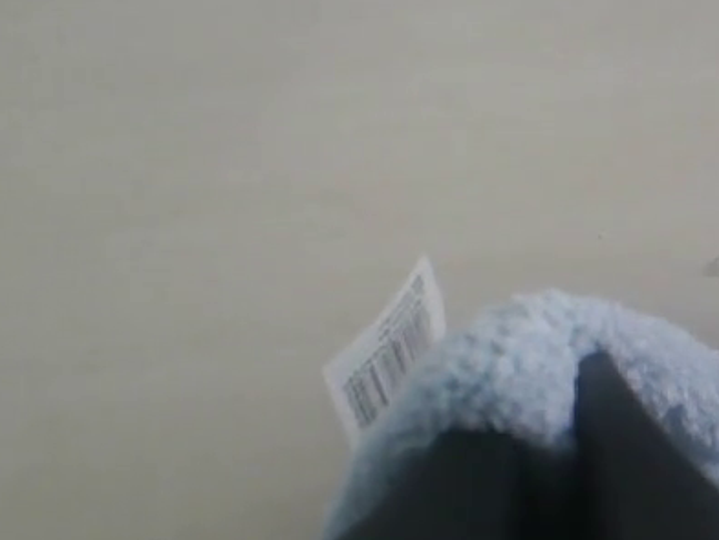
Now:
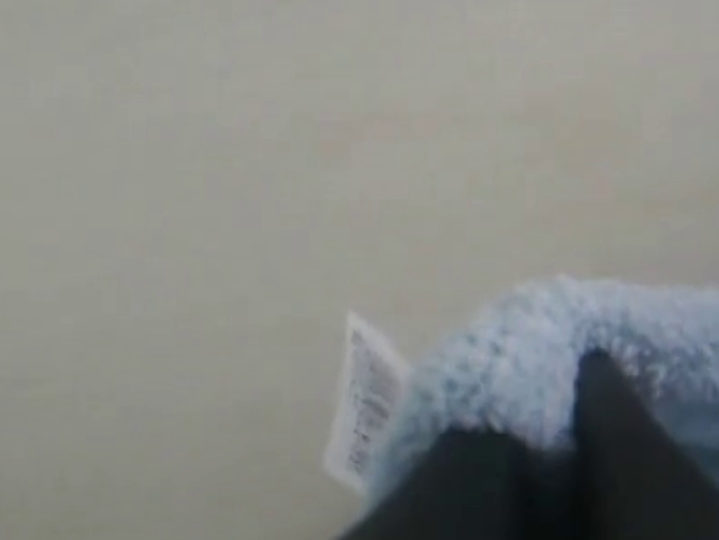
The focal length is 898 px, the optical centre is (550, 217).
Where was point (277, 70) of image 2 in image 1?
[112, 153]
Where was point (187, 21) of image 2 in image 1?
[29, 106]
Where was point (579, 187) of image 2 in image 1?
[373, 259]
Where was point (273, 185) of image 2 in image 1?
[95, 241]
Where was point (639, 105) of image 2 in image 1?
[426, 206]
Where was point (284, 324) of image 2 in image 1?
[90, 353]
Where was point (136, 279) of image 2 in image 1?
out of view
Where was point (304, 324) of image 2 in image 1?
[111, 353]
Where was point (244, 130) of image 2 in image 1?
[72, 196]
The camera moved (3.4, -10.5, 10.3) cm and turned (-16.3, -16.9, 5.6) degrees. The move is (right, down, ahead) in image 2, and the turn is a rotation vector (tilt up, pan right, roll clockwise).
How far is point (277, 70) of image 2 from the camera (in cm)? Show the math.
Same point in image 1: (112, 153)
Lens distortion: small
With the camera's turn undone = (112, 153) rotated by (16.3, 16.9, -5.6) degrees = (377, -69)
Disparity in y = -69 - 70 = -139 px
Pixels from centre = -69 - 217 = -286 px
Depth = (focal length × move down - pixels from centre × move ahead) / disparity = (898 × (-10.5) - (-286) × 10.3) / (-139) = (-9429 - (-2945.8)) / (-139) = -6483.2 / (-139) = 46.6 cm
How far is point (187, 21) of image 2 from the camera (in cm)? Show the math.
Same point in image 1: (29, 106)
Lens distortion: small
With the camera's turn undone = (29, 106) rotated by (16.3, 16.9, -5.6) degrees = (298, -103)
Disparity in y = -103 - 21 = -124 px
Pixels from centre = -103 - 217 = -320 px
Depth = (focal length × move down - pixels from centre × move ahead) / disparity = (898 × (-10.5) - (-320) × 10.3) / (-124) = (-9429 - (-3296)) / (-124) = -6133 / (-124) = 49.5 cm
